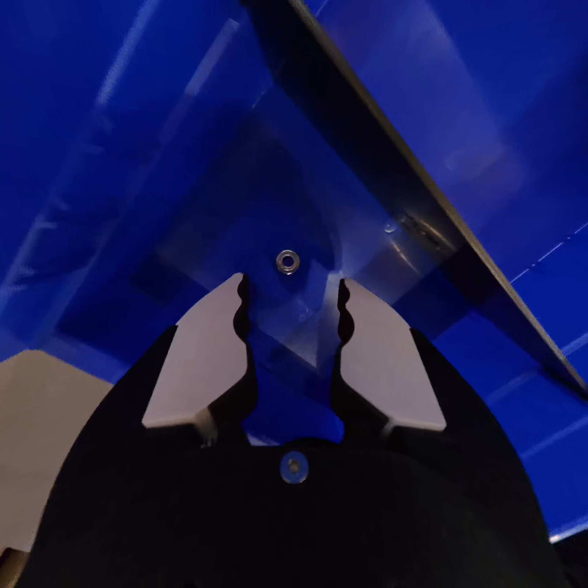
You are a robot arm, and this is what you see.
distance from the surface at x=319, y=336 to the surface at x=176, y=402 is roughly 0.119 m
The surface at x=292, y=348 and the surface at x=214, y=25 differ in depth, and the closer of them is the surface at x=214, y=25.
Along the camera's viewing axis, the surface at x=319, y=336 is 0.174 m out.
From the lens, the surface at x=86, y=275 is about 0.099 m away.
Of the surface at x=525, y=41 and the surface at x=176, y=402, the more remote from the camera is the surface at x=525, y=41.
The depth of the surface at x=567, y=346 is 0.124 m.
